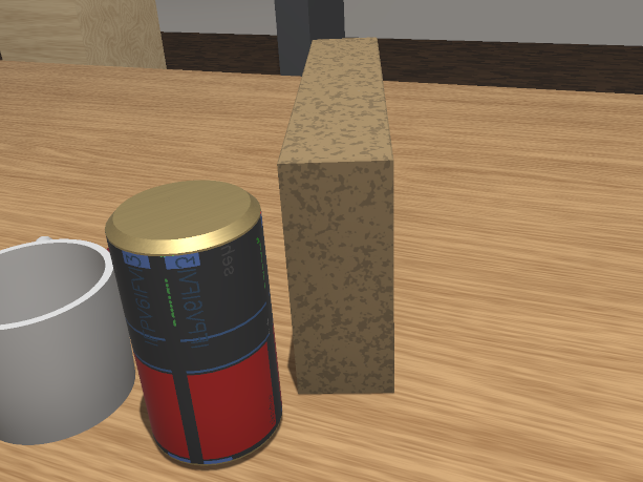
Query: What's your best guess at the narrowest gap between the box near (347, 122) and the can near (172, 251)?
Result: 1 centimetre
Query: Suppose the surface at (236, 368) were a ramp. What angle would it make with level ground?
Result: 90 degrees
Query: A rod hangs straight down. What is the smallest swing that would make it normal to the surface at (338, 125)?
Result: 0 degrees
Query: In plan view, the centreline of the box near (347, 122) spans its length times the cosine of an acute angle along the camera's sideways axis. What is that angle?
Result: 87 degrees
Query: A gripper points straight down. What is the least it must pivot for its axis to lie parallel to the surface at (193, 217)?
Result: 90 degrees
